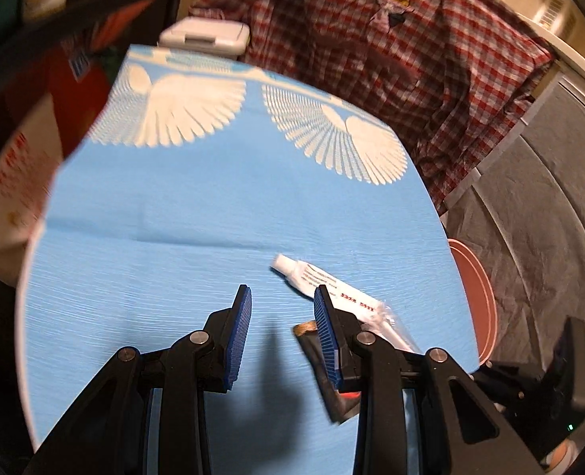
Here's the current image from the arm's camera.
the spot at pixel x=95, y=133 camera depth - 0.184 m
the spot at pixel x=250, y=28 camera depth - 0.469 m
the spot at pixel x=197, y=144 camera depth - 0.231 m
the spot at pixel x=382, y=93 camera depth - 0.534 m
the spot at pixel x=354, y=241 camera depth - 0.245 m
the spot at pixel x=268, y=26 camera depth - 0.474 m
